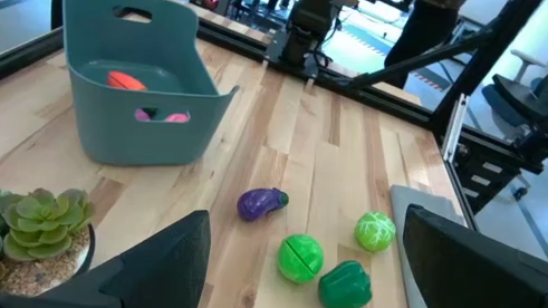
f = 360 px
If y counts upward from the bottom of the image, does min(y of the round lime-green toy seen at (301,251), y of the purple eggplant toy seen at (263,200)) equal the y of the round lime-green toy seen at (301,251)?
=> yes
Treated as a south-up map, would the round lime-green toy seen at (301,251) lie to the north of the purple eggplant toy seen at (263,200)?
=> yes
